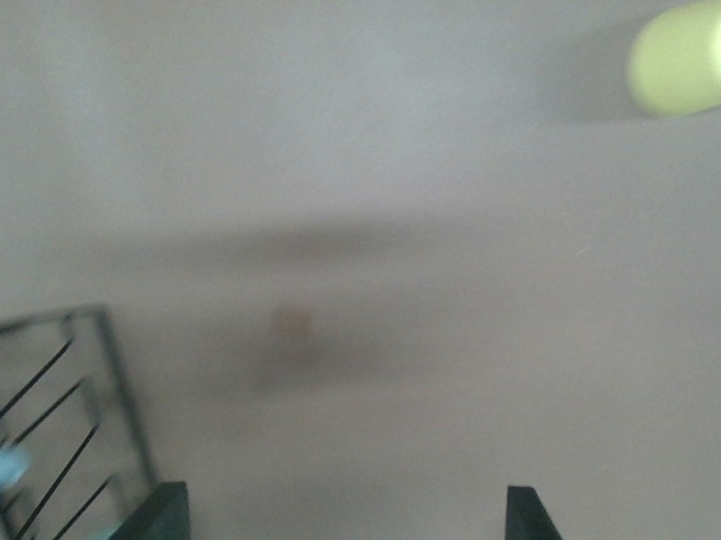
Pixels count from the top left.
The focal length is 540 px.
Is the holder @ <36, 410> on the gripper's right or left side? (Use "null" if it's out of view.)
Left.
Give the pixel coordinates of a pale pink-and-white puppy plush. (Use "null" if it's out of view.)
null
